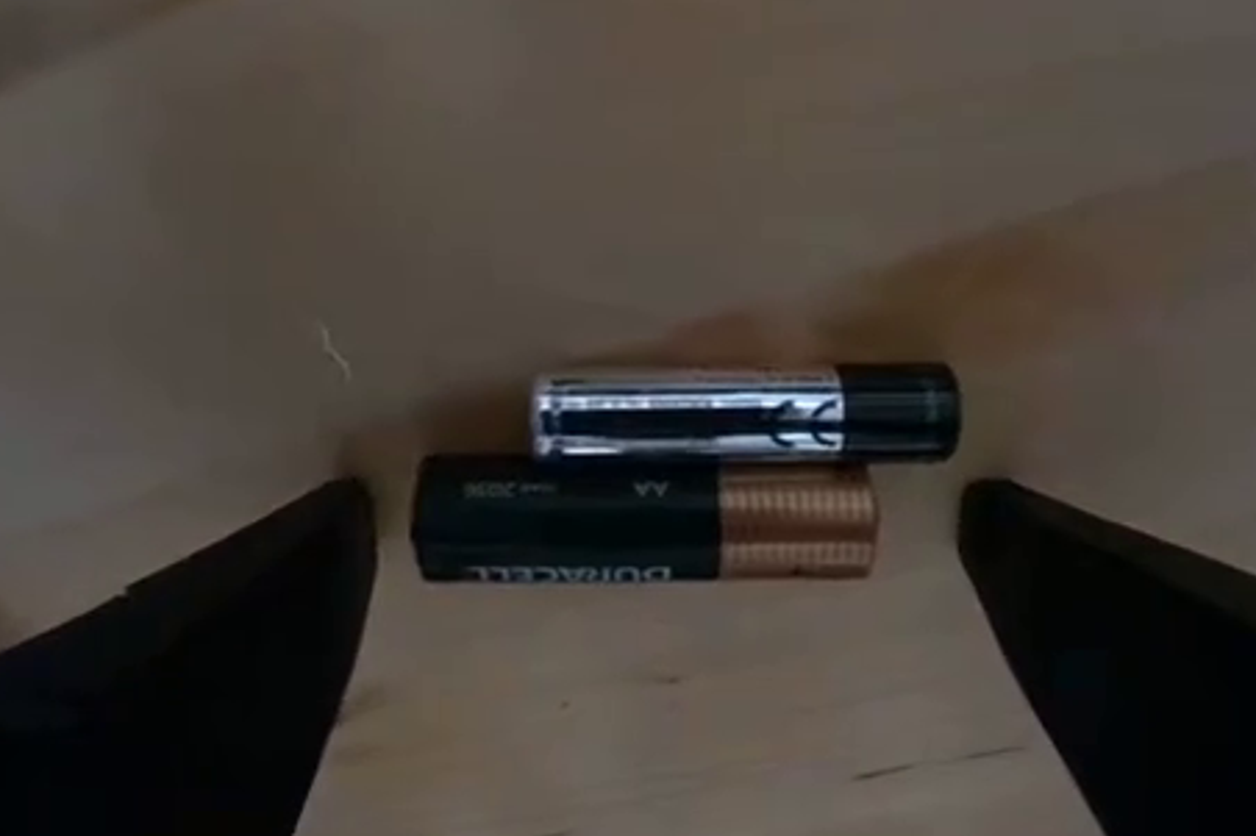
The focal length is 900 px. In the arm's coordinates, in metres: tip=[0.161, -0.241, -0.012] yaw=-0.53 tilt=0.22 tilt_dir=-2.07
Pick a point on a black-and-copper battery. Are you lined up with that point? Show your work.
Black-and-copper battery: pixel (523, 520)
Spot straight below the gripper: (673, 521)
Offset right in the picture ≈ -0.017 m
Offset up in the picture ≈ 0.015 m
Picture right, in the arm's axes = (cos(yaw), sin(yaw)) = (cos(-0.53), sin(-0.53)) = (0.863, -0.506)
Picture up, in the arm's axes = (-sin(yaw), cos(yaw)) = (0.506, 0.863)
Move = offset right × picture right + offset up × picture up = -0.017 × (0.863, -0.506) + 0.015 × (0.506, 0.863) = (-0.007, 0.022) m
New position = tip + move = (0.161, -0.241) + (-0.007, 0.022) = (0.154, -0.219) m
Length of the move = √((-0.007)² + 0.022²) = 0.023 m
Lined up (within 0.02 m)? 0.023 ≥ 0.02, so no
